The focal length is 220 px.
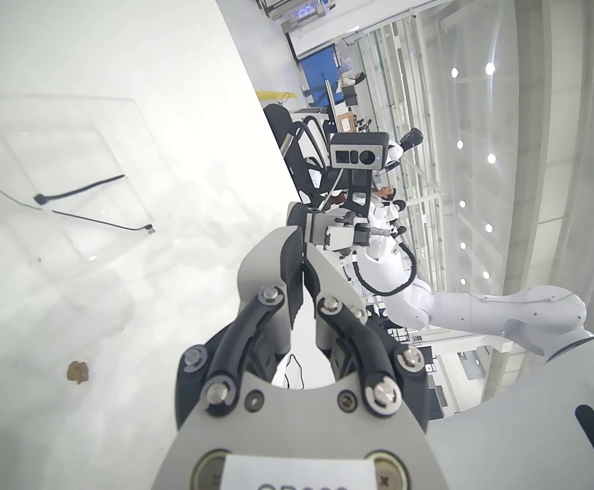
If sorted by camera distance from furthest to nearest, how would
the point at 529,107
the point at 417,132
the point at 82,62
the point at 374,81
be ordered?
the point at 374,81
the point at 529,107
the point at 417,132
the point at 82,62

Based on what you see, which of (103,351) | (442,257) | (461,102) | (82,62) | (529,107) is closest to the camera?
(103,351)

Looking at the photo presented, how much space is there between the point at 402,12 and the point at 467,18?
4.268 ft

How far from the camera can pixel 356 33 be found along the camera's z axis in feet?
14.338

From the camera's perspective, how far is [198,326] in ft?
0.704

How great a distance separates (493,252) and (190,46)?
6.058 meters

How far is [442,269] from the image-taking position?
19.689ft

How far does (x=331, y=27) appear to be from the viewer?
431.9 centimetres

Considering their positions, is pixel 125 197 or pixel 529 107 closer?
pixel 125 197

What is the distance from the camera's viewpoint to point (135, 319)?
162mm

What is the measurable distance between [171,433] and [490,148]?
546.6 centimetres

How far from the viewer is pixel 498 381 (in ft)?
15.173

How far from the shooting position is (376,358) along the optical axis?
68 millimetres

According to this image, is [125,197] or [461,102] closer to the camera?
[125,197]

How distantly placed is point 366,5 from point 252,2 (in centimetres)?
260.4

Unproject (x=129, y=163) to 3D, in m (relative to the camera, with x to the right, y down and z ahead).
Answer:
(-0.151, -0.071, 0.186)

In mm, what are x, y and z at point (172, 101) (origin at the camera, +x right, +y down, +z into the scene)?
(-153, -170, 252)

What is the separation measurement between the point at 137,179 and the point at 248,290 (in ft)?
0.574

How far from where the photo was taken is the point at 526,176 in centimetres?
334.5

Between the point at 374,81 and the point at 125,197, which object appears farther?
the point at 374,81

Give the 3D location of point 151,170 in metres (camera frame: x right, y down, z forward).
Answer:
(-0.144, -0.072, 0.207)

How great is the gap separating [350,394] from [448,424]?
497mm

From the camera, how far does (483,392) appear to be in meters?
4.880
